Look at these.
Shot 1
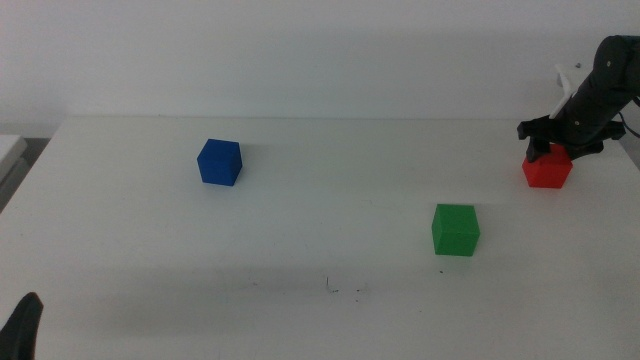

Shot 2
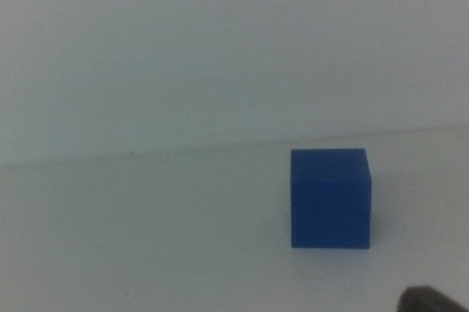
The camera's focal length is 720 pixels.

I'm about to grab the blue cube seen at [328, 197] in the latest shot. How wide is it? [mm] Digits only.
50
